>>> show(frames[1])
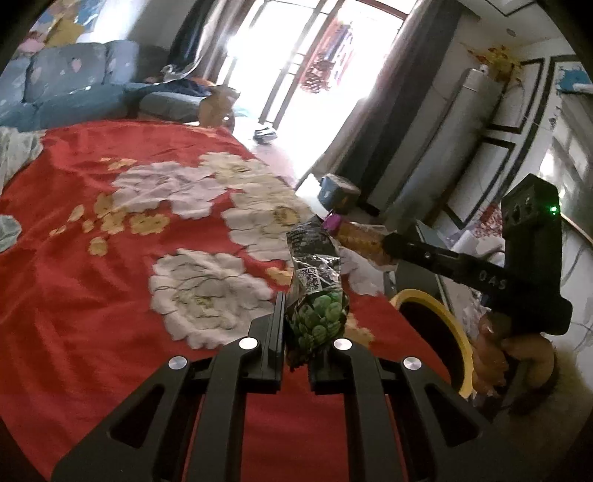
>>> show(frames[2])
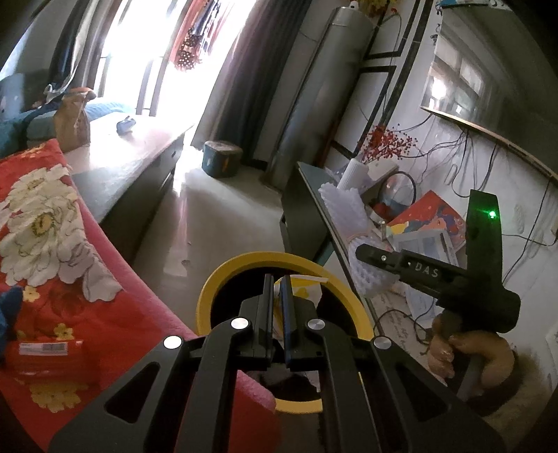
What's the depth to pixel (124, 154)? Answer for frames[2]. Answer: 65.0 centimetres
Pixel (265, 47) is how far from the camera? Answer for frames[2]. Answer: 128.7 centimetres
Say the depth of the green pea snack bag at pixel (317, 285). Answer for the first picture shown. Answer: 8.6 centimetres
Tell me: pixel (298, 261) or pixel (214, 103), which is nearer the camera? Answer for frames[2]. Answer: pixel (298, 261)
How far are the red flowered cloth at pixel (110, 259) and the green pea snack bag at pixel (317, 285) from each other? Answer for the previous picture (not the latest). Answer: 18.5 centimetres
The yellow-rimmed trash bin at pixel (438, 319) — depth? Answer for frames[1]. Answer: 44.0 centimetres
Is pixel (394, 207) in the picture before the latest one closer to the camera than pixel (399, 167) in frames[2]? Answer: nope
